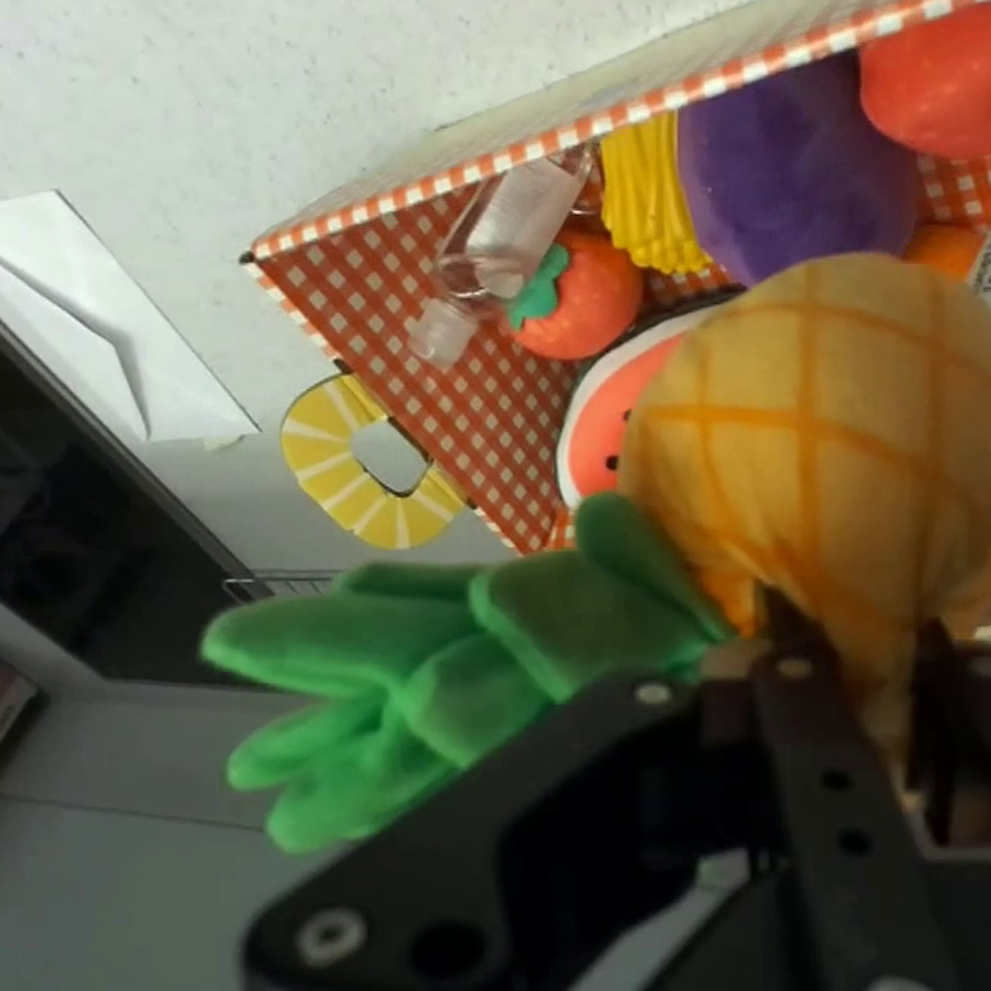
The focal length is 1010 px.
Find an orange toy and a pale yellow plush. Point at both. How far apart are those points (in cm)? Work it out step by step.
Orange toy: pixel (573, 311), depth ≈ 37.6 cm
Pale yellow plush: pixel (836, 456), depth ≈ 14.7 cm
Gap across the image ≈ 8.3 cm
Depth gap = 37.6 − 14.7 = 22.9 cm
Straight-line distance = √(gap across the image² + depth gap²) = √(8.3² + 22.9²) = 24.4 cm
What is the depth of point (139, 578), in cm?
75.5
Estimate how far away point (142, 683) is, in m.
0.931
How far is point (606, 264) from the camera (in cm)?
37.2
